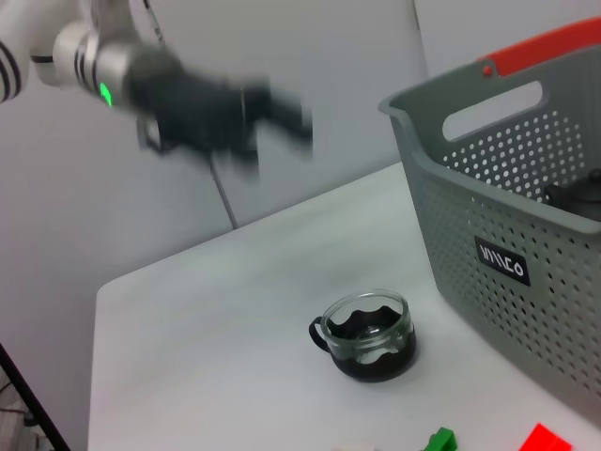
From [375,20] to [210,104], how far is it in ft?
1.606

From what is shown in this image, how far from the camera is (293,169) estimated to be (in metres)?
0.884

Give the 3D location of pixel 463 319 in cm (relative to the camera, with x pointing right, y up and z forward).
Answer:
(13.9, -8.2, 50.6)

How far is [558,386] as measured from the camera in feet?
1.269

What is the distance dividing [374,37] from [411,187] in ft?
1.420

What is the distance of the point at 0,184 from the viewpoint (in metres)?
0.779

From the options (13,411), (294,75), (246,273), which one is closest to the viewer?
(246,273)

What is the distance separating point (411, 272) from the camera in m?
0.602

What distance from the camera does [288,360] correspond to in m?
0.530

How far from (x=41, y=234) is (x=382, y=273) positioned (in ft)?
1.652

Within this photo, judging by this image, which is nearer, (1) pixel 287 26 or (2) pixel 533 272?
(2) pixel 533 272

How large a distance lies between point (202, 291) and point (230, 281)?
0.037 metres

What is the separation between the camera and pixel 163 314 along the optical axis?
69.2cm

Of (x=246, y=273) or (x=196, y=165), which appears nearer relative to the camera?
(x=246, y=273)

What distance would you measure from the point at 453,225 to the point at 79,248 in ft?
1.969

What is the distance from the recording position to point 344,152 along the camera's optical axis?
89.8 centimetres

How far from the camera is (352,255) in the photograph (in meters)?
0.676

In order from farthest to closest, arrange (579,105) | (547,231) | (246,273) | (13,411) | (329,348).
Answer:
(13,411), (246,273), (579,105), (329,348), (547,231)

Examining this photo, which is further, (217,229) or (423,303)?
(217,229)

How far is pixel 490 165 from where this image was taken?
56.7cm

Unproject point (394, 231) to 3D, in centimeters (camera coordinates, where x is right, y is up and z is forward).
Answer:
(10.8, -0.5, 69.8)

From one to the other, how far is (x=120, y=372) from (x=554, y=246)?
460mm

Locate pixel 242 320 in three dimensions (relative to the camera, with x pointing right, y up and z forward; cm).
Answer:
(-7.0, -10.2, 61.9)
